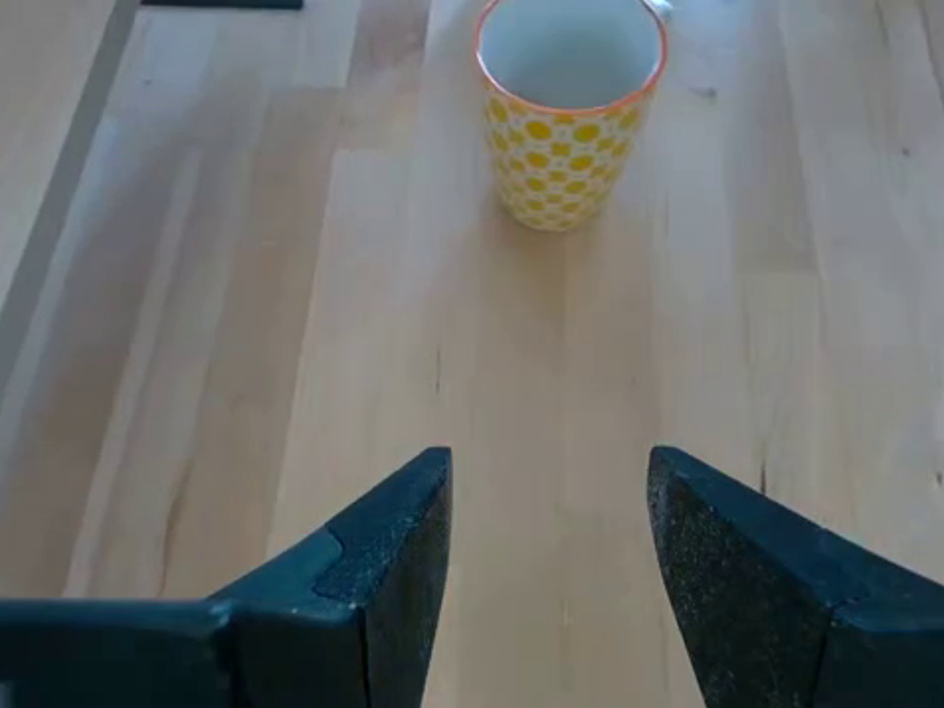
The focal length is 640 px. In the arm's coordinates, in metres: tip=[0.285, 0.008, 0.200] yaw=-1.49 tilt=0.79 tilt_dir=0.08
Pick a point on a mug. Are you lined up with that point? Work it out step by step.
Mug: at (568, 48)
Where the gripper would land, going straight down: (515, 588)
Offset right in the image ≈ 0.030 m
Offset up in the image ≈ 0.250 m
Image right, in the arm's axes = (cos(yaw), sin(yaw)) = (cos(-1.49), sin(-1.49)) = (0.081, -0.997)
Image up, in the arm's axes = (-sin(yaw), cos(yaw)) = (0.997, 0.081)
Move = offset right * image right + offset up * image up = 0.030 * (0.081, -0.997) + 0.250 * (0.997, 0.081) = (0.252, -0.010) m
Goal = tip + move = (0.285, 0.008) + (0.252, -0.010) = (0.537, -0.002) m
Distance to move = sqrt(0.252^2 + (-0.010)^2) = 0.252 m
Lined up (within 0.02 m)? 0.252 >= 0.02, so no
